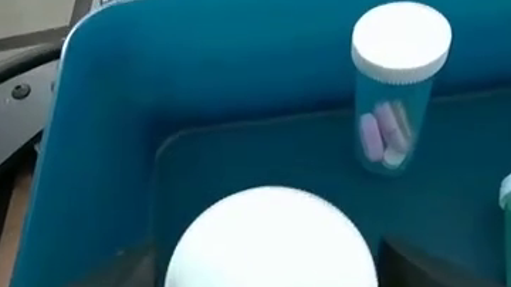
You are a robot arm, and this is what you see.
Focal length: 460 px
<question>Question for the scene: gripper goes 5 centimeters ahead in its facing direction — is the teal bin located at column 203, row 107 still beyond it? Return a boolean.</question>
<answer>True</answer>
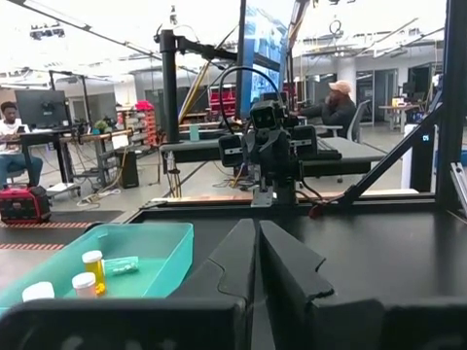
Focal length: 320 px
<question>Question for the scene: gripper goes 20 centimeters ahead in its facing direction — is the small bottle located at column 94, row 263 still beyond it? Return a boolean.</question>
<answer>True</answer>
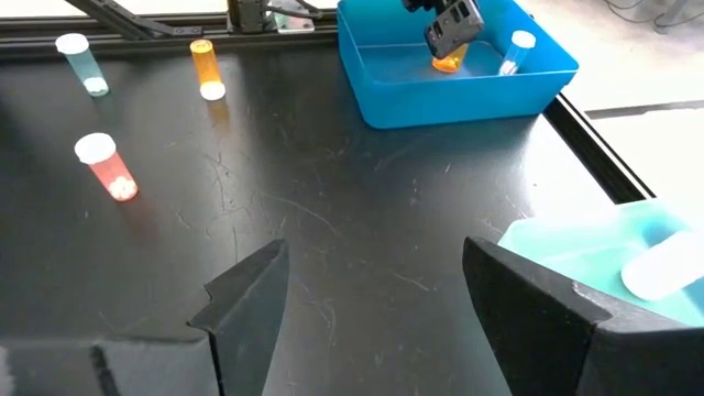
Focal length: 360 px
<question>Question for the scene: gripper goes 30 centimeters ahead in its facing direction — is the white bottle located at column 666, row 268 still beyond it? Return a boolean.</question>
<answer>False</answer>
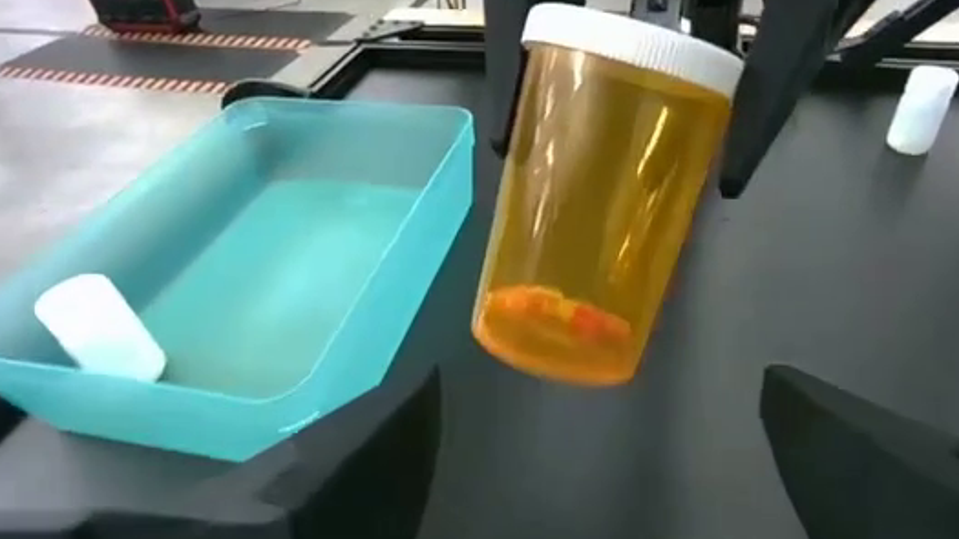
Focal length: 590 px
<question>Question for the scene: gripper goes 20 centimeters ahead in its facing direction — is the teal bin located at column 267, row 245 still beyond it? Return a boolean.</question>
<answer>True</answer>
